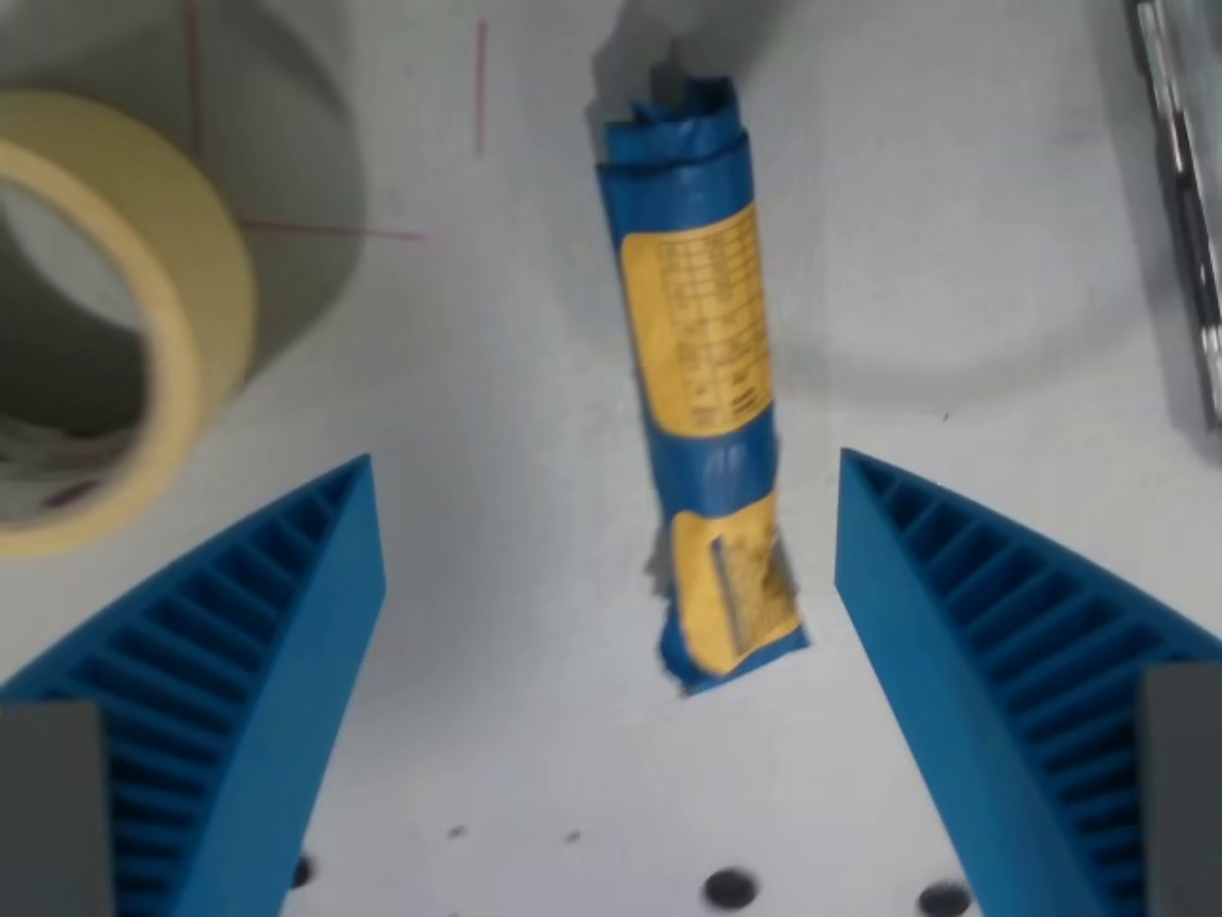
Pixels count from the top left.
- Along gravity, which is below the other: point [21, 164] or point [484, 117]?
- point [484, 117]
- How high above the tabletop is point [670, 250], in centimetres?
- 3.4 centimetres
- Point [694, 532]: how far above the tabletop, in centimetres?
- 3.1 centimetres
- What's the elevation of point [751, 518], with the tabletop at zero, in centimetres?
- 3.3 centimetres
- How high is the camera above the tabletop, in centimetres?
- 28.0 centimetres
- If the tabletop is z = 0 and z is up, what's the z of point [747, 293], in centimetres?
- 3.3 centimetres
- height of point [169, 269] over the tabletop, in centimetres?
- 4.7 centimetres
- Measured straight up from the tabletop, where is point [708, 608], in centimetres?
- 3.2 centimetres
